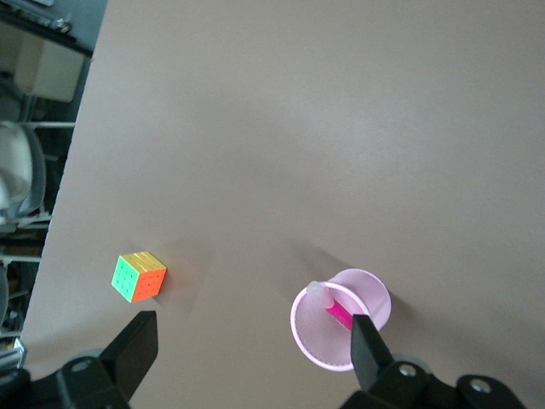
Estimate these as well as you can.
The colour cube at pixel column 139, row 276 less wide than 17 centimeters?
yes
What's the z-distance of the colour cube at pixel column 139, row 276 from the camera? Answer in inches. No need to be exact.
21 inches
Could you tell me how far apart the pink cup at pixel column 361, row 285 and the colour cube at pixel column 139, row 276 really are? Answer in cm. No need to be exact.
37 centimeters
